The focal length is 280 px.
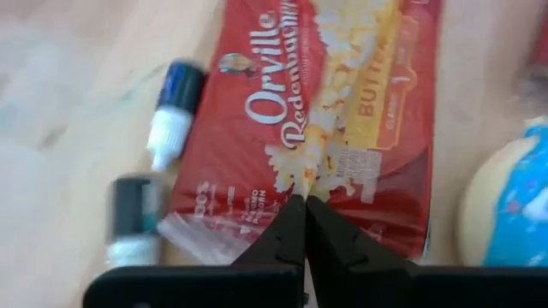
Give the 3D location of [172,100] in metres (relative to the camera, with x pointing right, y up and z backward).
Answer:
(-0.044, 0.024, -0.118)

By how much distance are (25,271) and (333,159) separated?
14.1 centimetres

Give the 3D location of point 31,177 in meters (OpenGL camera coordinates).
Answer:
(-0.116, -0.010, -0.130)

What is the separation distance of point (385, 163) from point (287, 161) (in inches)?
1.50

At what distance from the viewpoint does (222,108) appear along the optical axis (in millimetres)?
114

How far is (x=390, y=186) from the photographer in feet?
0.346

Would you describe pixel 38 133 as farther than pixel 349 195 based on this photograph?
Yes

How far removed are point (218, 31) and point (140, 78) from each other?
0.045 meters

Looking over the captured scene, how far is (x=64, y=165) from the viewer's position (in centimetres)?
13.0

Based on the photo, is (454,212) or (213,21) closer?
(454,212)

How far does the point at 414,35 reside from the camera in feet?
0.390

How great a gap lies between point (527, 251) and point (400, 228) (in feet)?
0.116

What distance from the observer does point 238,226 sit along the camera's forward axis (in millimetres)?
107

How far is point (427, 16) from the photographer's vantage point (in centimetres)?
12.2

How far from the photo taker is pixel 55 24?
0.151 m

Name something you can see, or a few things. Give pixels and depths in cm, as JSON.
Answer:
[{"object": "popcorn packet", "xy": [325, 111], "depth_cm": 11.0}]

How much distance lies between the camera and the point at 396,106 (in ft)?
0.364

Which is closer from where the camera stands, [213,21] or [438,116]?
[438,116]
